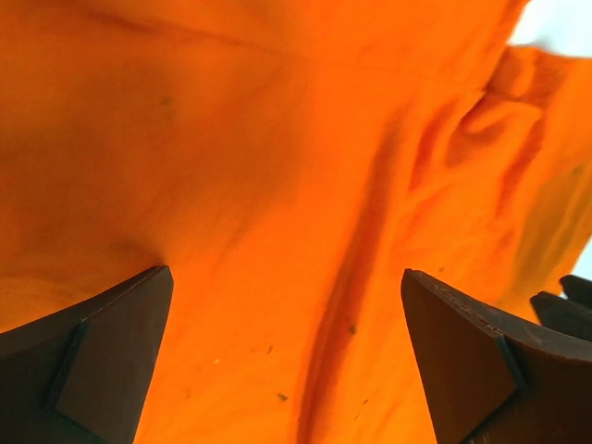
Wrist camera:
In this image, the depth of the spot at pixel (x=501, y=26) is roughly 18.9 centimeters.
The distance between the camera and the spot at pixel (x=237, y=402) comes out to 21.2 centimeters.
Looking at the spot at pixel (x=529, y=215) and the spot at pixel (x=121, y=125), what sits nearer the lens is the spot at pixel (x=121, y=125).
